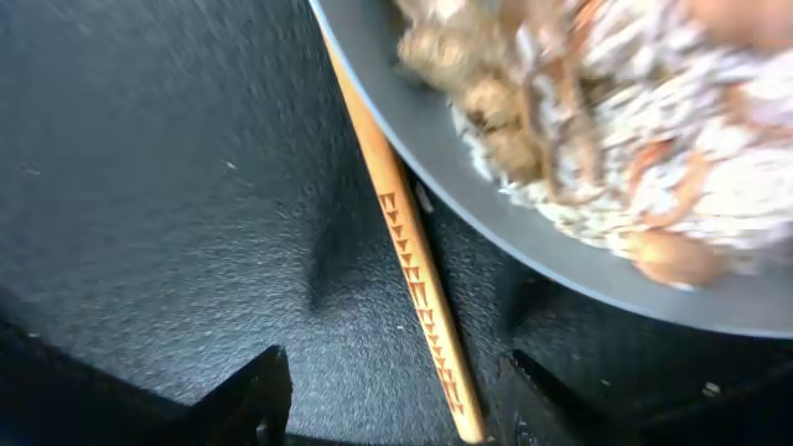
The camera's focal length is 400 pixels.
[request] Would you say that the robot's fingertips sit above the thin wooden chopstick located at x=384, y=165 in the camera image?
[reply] no
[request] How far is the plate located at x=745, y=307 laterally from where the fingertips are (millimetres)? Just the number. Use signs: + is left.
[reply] -78
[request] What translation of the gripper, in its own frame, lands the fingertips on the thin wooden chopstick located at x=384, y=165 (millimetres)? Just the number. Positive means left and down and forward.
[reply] [+2, -46, +14]
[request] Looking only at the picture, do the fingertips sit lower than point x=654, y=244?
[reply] yes
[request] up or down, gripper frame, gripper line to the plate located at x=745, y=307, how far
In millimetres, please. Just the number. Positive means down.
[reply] -17
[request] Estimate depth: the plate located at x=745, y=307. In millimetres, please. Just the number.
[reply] 88
